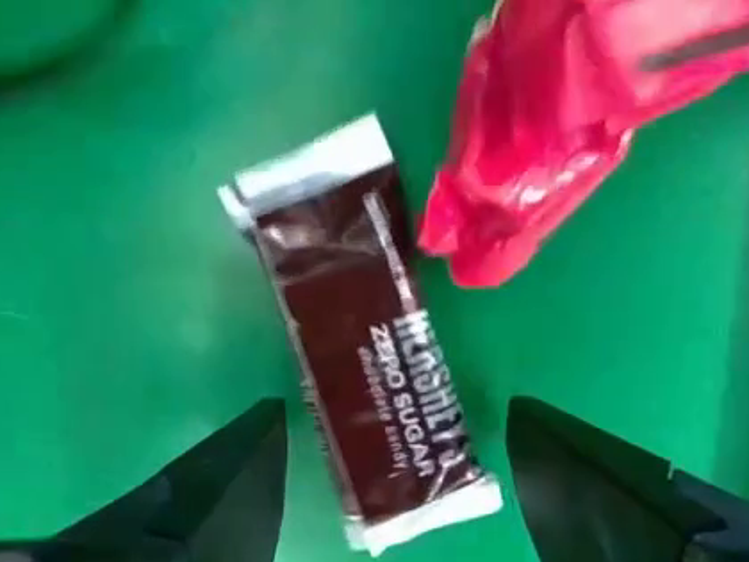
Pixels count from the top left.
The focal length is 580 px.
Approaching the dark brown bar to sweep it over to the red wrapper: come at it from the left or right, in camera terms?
left

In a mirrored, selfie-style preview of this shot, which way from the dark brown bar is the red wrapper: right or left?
left

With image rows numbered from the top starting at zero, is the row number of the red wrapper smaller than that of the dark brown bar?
yes

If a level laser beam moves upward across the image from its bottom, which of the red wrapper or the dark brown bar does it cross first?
the dark brown bar

